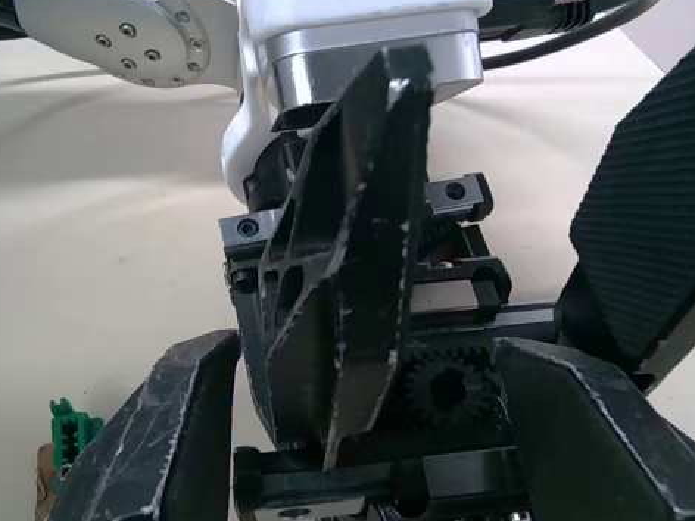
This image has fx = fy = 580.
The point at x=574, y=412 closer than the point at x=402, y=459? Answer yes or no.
yes

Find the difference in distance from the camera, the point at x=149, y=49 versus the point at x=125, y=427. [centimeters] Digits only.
13.9

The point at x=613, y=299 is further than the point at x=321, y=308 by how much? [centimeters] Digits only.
2.1

